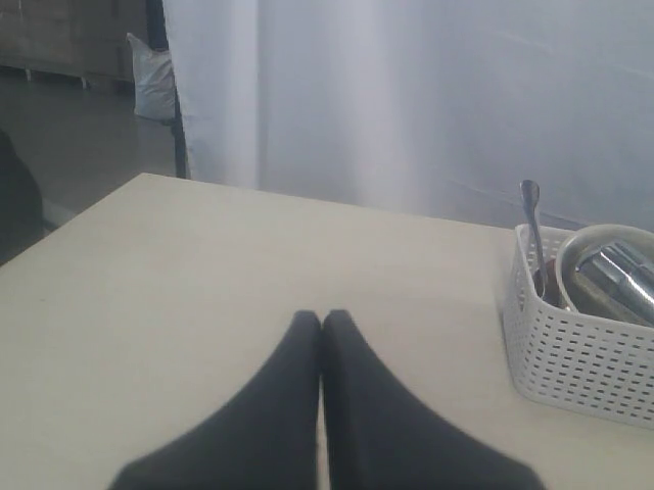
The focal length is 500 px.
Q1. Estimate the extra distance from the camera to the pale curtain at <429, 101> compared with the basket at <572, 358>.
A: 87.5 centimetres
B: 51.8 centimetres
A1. B

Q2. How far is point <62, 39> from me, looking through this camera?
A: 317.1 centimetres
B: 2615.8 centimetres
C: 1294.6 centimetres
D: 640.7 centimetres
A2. A

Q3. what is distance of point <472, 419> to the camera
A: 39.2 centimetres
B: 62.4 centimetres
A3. A

